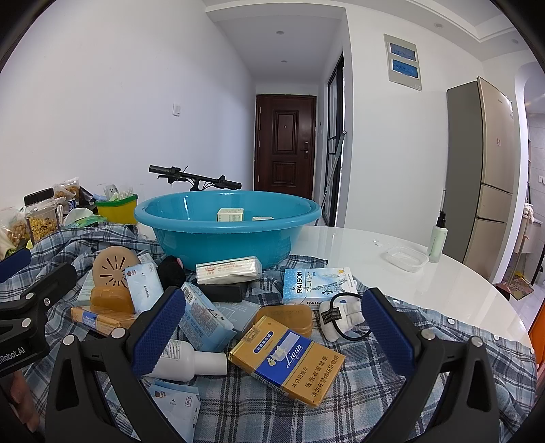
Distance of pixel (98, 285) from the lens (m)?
about 0.204m
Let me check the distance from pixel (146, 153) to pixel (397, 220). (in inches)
about 75.2in
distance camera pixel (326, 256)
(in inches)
about 16.2in
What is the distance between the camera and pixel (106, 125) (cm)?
about 65.1cm
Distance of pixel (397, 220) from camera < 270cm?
yes
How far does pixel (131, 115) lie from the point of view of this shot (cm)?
about 80.1cm
